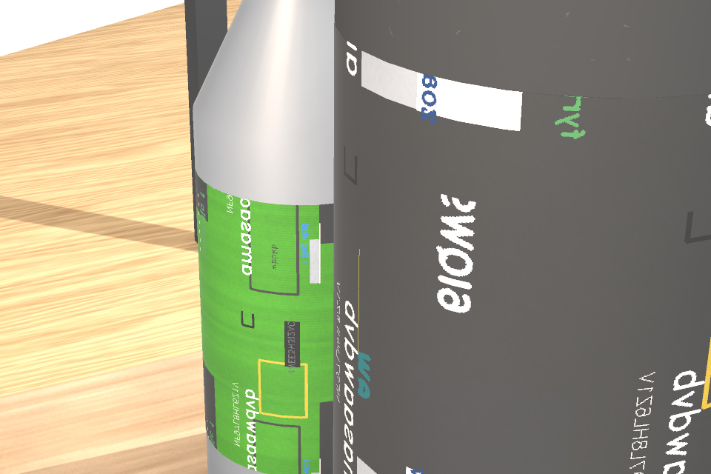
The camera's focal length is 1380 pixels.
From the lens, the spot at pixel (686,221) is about 9 inches away.
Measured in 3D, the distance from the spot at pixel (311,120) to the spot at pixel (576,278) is 5 inches.
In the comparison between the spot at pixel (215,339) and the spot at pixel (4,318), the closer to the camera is the spot at pixel (215,339).
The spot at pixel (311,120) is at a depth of 13 inches.
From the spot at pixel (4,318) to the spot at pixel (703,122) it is 88 inches.
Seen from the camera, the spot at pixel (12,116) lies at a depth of 129 inches.
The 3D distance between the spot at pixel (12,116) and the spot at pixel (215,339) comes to 120 inches.
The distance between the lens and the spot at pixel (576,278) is 9 inches.
